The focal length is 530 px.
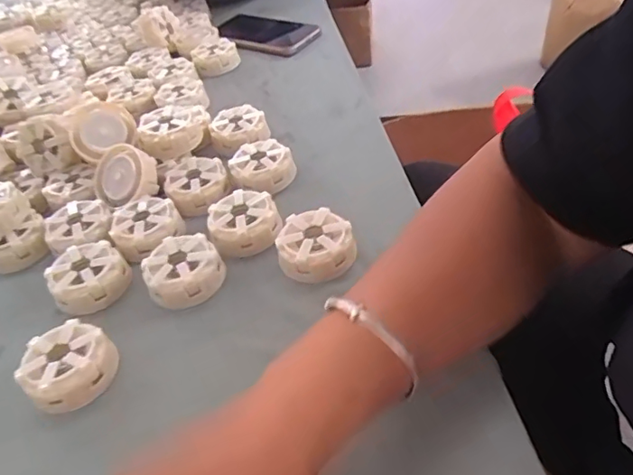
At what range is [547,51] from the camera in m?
1.455

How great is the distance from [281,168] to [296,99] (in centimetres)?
16.0

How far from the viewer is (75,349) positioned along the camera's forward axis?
365mm

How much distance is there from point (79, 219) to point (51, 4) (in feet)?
1.721

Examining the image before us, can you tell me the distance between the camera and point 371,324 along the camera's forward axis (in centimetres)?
28.6

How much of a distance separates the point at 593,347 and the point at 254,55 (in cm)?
54.6

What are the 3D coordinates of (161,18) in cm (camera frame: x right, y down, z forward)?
(-20.8, -29.3, 71.1)

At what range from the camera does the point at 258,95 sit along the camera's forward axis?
0.650m

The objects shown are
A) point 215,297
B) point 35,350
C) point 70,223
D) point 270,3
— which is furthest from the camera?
point 270,3

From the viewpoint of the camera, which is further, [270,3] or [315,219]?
[270,3]

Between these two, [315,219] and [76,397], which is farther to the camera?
[315,219]

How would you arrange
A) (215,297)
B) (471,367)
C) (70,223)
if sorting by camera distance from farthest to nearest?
(70,223) > (215,297) > (471,367)

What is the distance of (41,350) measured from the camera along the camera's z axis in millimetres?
367

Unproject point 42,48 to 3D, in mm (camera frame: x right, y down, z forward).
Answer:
(-382, -264, 741)

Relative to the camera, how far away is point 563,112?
28.6 cm

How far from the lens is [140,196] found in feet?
1.573

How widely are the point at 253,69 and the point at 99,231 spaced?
1.070ft

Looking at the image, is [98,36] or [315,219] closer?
[315,219]

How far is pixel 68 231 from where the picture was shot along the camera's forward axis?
1.518 ft

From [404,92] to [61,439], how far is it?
1.667m

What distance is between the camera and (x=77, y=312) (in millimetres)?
421

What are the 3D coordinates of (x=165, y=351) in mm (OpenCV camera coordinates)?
(-110, 83, 383)

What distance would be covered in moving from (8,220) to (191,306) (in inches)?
7.53
